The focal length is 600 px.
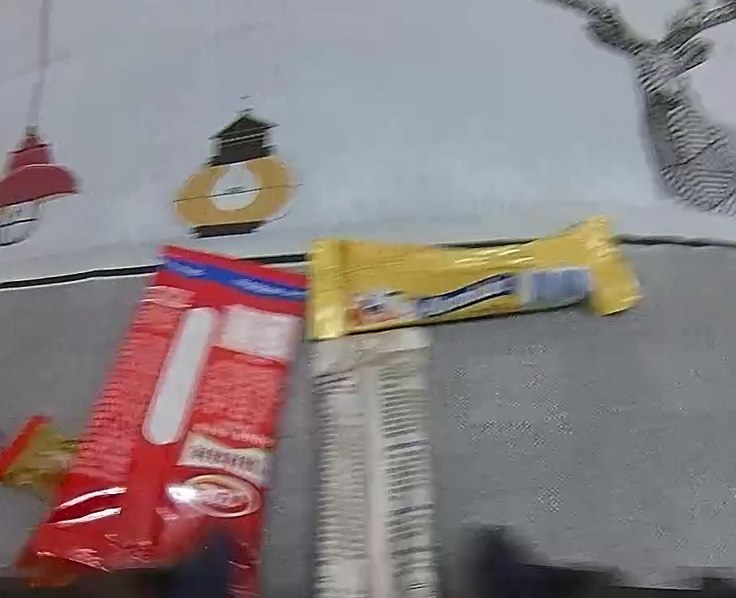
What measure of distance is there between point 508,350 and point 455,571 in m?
0.086

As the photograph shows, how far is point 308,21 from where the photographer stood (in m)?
0.316

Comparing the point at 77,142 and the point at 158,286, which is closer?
the point at 158,286

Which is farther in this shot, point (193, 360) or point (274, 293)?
point (274, 293)

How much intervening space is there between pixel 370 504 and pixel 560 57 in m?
0.256

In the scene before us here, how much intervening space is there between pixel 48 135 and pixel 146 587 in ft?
1.042

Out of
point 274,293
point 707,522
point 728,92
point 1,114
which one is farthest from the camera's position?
point 1,114

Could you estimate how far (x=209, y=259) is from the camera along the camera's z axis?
0.248m

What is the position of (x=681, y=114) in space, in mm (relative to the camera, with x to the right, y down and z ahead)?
(168, -106, 290)

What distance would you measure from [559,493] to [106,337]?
18.4 cm

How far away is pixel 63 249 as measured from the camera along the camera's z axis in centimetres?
28.7

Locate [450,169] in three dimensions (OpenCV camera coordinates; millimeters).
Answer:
(39, -62, 285)

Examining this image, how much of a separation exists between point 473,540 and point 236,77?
0.265 metres

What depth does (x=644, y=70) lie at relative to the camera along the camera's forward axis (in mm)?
298

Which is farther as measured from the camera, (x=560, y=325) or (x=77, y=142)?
(x=77, y=142)

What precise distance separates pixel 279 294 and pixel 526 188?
12.7cm

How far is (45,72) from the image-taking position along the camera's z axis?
1.057ft

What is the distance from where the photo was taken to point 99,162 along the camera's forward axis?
0.310m

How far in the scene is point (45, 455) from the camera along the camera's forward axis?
178 millimetres

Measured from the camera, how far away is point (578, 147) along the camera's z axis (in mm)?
286

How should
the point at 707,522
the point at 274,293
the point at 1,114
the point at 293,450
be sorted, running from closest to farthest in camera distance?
1. the point at 707,522
2. the point at 293,450
3. the point at 274,293
4. the point at 1,114

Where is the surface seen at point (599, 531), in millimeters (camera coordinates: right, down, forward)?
(66, 63, 153)

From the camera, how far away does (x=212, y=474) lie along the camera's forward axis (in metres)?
0.166
